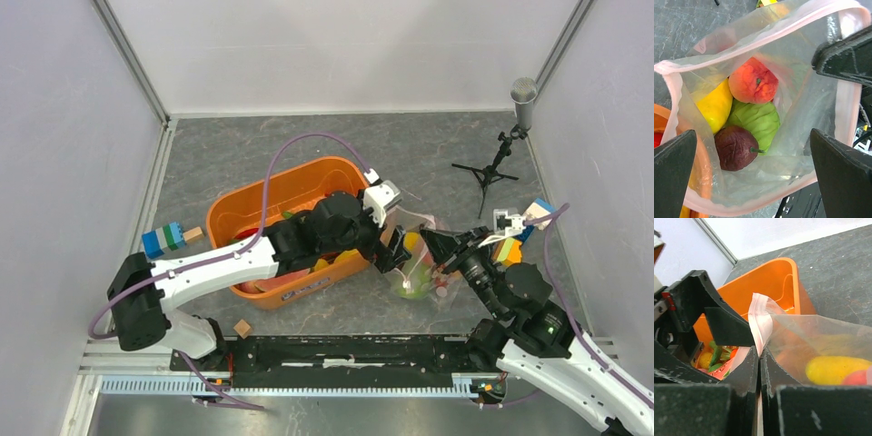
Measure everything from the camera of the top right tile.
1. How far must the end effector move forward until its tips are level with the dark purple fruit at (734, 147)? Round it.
about 1 inch
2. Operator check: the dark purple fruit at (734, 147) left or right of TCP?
left
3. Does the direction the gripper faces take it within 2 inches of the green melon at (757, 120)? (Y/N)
N
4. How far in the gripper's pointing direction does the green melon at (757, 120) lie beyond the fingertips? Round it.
about 3 inches
